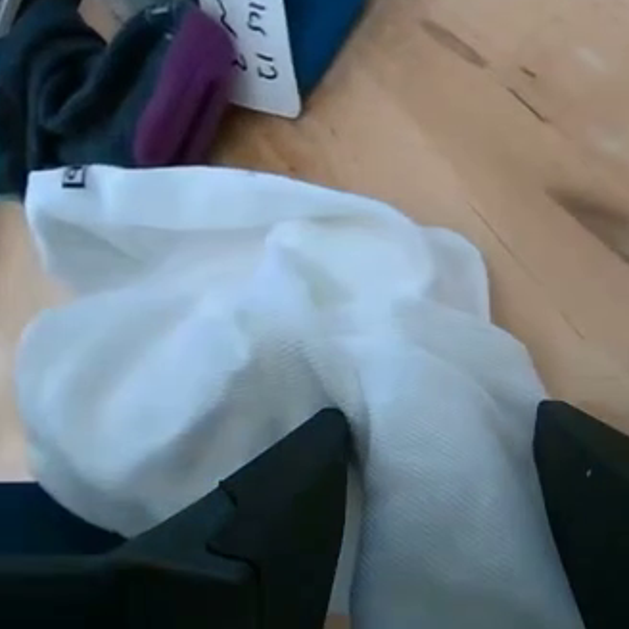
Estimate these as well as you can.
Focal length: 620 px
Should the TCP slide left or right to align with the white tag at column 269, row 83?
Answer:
left
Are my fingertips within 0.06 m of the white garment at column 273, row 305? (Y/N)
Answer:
Y
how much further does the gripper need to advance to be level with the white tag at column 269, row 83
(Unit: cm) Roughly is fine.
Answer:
8 cm
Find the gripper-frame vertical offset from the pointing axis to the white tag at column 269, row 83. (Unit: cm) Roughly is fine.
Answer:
up: 6 cm
